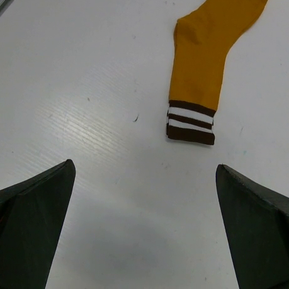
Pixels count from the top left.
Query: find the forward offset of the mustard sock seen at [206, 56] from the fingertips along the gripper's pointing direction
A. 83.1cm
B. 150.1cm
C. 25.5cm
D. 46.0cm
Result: C
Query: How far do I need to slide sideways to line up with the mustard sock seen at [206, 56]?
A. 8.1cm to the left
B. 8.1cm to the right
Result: B
